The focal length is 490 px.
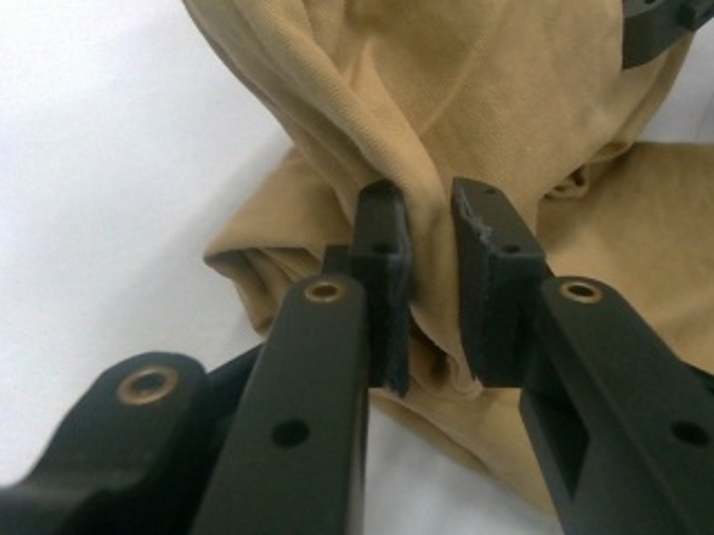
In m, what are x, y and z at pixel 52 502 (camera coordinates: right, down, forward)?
(-0.026, 0.020, 0.043)

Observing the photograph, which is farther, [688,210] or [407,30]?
[688,210]

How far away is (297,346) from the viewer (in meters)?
0.06

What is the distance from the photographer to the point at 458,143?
0.365 ft

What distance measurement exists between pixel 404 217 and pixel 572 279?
3.3cm

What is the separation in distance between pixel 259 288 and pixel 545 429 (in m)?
0.09

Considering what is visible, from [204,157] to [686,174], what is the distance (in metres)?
0.18

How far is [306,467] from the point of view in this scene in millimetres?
47

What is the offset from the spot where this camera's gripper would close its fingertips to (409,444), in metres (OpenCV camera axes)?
(0.003, 0.056, 0.032)

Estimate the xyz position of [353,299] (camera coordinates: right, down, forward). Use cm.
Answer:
(0.0, 0.5, 7.3)

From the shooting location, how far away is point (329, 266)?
0.289ft

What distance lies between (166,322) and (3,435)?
0.161 ft

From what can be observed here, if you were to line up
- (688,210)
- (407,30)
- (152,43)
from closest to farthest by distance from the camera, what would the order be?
(407,30) < (688,210) < (152,43)

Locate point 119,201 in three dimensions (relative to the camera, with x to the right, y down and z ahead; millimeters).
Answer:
(-82, -23, 173)

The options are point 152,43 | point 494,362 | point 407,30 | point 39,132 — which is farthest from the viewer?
point 152,43

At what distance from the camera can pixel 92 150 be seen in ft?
0.60

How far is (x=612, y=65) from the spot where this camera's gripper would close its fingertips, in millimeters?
79

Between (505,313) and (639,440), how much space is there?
0.112ft

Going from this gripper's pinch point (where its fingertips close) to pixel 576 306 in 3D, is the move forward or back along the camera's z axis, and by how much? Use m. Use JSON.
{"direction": "back", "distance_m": 0.040}

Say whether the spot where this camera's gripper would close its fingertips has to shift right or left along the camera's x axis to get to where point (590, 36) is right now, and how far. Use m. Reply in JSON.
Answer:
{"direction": "right", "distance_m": 0.046}

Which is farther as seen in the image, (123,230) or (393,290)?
(123,230)

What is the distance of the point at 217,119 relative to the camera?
19.4 cm

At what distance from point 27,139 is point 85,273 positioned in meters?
0.06

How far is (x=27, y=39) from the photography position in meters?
0.21

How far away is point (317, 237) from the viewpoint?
0.12 metres

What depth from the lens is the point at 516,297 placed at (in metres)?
0.08

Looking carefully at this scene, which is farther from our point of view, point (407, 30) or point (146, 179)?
point (146, 179)
